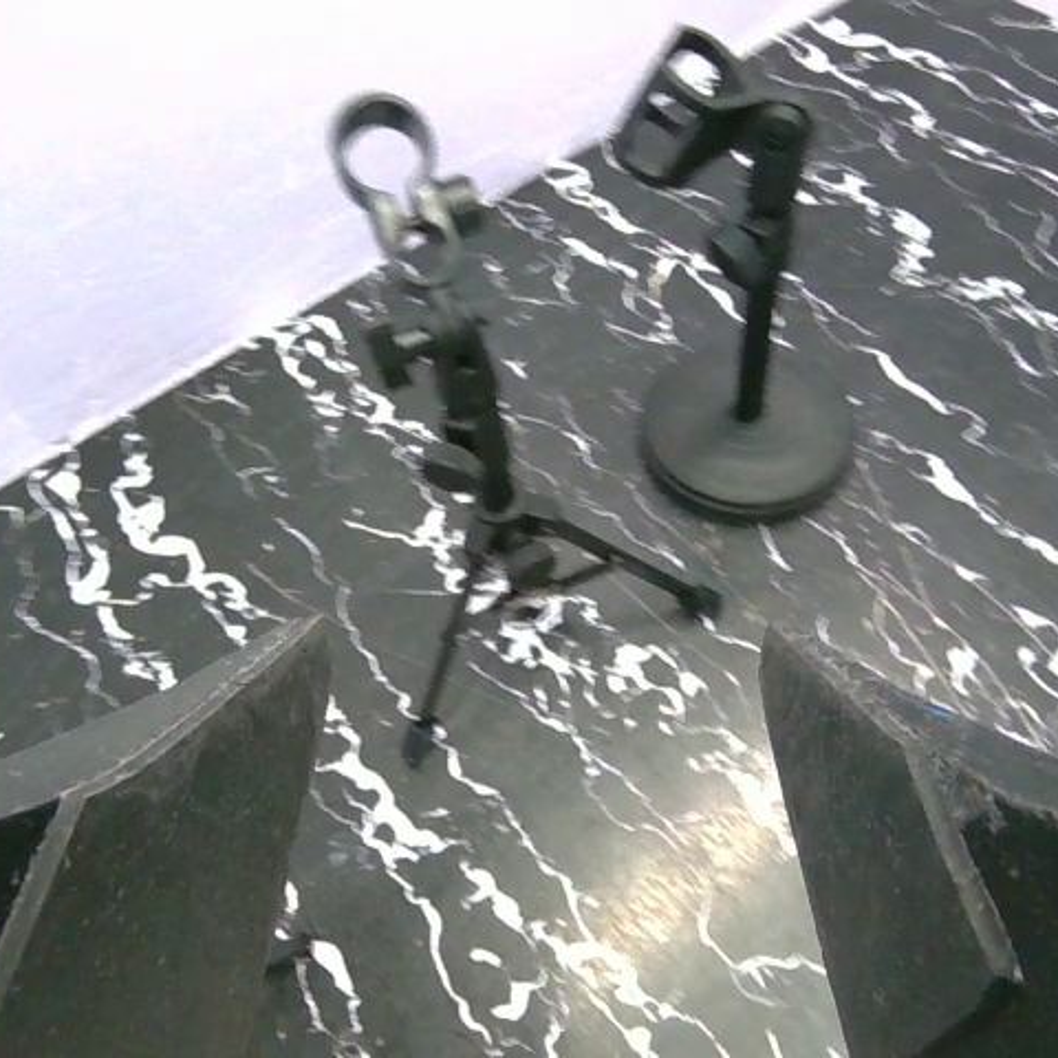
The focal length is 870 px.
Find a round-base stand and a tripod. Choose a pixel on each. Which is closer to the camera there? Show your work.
Round-base stand: pixel (735, 472), depth ≈ 43.9 cm
Tripod: pixel (514, 527), depth ≈ 34.6 cm
Compare the depths: 34.6 < 43.9
Answer: tripod
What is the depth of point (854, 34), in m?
0.651
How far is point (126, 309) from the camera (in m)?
0.483
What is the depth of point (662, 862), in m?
0.364
